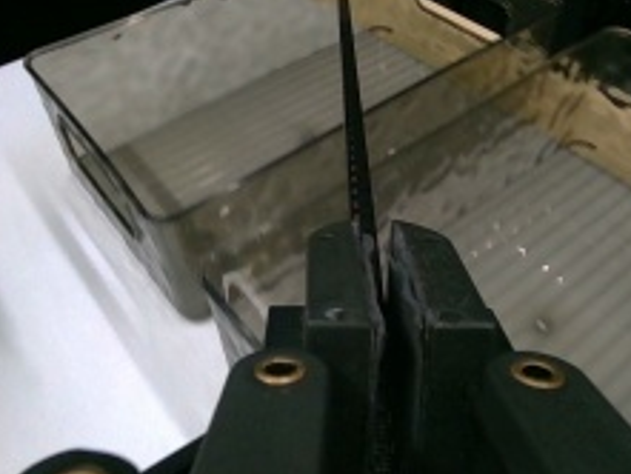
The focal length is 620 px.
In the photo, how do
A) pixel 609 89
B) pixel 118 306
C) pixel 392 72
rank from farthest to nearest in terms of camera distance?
pixel 392 72, pixel 609 89, pixel 118 306

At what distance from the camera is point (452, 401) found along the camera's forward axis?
73 millimetres

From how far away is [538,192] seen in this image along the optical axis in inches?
13.80

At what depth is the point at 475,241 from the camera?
1.077 feet

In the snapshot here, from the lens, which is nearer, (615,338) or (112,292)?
(615,338)

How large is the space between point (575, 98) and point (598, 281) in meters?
0.109

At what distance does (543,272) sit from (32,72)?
27.9cm

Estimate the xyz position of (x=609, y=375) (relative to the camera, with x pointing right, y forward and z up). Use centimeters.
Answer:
(13.0, 27.4, -6.1)

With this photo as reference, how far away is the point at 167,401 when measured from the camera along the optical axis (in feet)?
0.909

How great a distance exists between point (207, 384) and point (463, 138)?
0.165m

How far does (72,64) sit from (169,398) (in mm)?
194

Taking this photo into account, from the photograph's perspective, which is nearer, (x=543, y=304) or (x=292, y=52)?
(x=543, y=304)

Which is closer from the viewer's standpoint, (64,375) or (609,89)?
(64,375)

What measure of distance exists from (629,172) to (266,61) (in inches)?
9.48

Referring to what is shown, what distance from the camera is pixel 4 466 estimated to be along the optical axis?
26.1 cm

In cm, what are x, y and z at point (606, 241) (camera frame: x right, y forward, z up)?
(15.2, 32.5, -0.2)

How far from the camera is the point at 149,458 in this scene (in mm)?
260

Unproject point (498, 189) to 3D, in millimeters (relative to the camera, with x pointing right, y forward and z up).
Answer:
(104, 353, 27)

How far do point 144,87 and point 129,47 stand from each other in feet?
0.093

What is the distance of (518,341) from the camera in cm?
28.8

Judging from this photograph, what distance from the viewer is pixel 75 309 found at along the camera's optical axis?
0.313 meters

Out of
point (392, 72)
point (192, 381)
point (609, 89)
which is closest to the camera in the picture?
point (192, 381)

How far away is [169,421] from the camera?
0.886 feet
